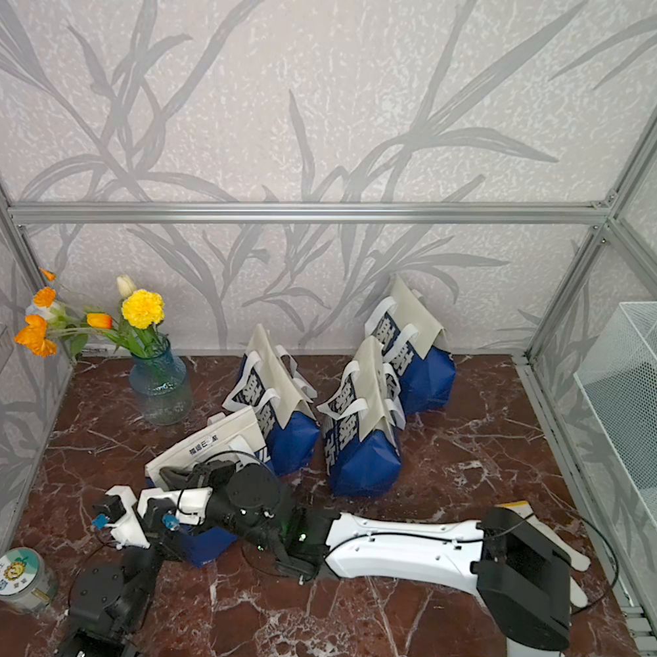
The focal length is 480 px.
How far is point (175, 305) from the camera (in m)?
1.163
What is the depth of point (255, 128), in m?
0.862
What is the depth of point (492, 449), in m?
1.051
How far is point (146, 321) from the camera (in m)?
0.857
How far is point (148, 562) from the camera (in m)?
0.676
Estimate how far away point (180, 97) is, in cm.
82.3
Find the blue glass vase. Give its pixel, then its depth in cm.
(160, 389), 101.0 cm
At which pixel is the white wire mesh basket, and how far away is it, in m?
(656, 431), 1.071 m
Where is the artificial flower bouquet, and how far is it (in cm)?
(46, 320), 92.3 cm
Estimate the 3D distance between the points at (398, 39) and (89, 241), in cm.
69.2
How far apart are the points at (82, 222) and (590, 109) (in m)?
0.971
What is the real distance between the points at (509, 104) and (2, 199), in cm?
94.2
